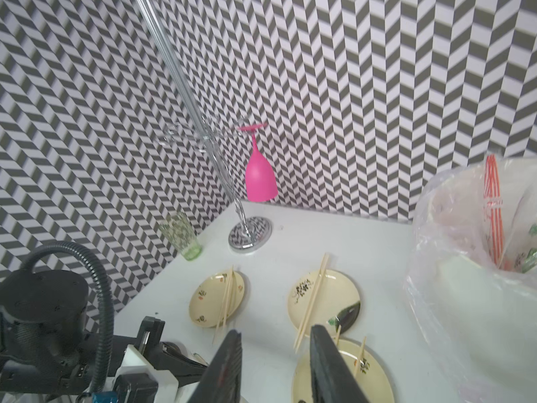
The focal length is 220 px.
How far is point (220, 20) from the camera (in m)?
0.55
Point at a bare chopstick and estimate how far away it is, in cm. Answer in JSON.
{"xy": [324, 261], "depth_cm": 55.8}
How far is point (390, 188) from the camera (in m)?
0.55
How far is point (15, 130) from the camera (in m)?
0.51
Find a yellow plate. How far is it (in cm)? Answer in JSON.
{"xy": [337, 296], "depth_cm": 48.1}
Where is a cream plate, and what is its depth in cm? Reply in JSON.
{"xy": [205, 301], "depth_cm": 57.4}
